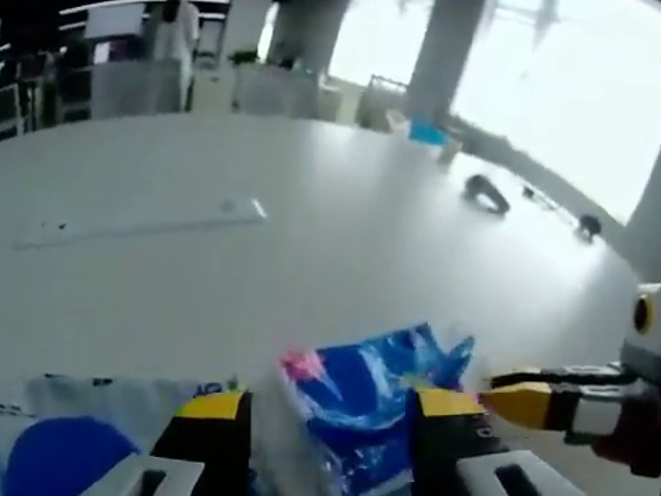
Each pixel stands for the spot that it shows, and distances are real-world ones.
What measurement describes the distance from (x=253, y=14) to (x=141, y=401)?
563.2 centimetres

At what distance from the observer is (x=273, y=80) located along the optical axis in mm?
1226

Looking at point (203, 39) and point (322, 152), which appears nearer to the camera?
point (322, 152)

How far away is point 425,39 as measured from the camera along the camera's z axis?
7.633 feet

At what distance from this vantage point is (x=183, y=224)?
0.920 feet

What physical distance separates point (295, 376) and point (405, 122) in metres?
1.601

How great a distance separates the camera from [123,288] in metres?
0.192

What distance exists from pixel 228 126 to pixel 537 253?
73.0 centimetres

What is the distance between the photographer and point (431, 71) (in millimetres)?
2377

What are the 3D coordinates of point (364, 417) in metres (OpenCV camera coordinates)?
(0.019, 0.092, 0.143)

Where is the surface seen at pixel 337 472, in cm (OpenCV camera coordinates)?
(0.5, 11.2, 11.8)

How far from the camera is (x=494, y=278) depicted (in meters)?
0.351

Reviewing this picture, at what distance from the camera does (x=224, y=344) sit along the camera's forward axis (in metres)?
0.182

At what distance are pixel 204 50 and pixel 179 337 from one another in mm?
5556

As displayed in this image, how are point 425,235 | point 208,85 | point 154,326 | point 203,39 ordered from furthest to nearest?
point 203,39 > point 208,85 > point 425,235 > point 154,326

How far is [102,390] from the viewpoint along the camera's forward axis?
0.375 ft

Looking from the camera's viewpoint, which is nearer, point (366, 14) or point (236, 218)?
point (236, 218)

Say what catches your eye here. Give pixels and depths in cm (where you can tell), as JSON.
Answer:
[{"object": "large white table", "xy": [266, 259], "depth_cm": 26.9}, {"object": "white pouch", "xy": [56, 468]}, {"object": "broad white column", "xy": [450, 28], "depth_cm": 206.7}, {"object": "blue packet", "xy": [371, 405], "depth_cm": 15.5}]
